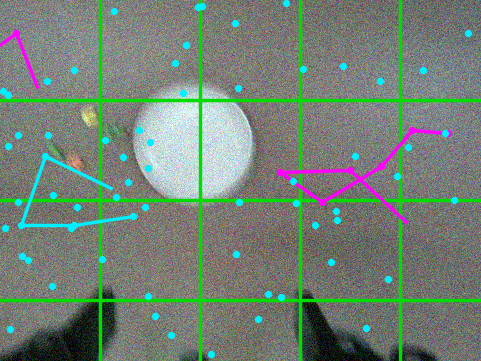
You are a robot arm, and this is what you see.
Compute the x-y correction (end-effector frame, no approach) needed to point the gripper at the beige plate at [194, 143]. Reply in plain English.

4 cm to the left and 9 cm up in the gripper frame.

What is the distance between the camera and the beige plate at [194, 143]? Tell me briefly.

That's 53 cm.

